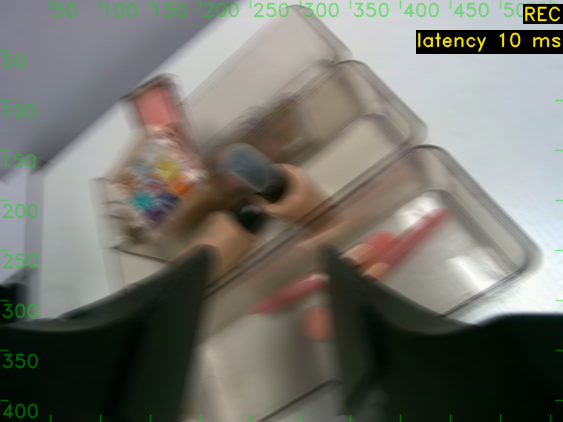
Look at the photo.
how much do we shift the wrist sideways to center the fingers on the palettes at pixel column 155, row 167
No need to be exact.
10cm left

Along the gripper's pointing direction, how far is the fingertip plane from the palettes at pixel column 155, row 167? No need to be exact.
13cm

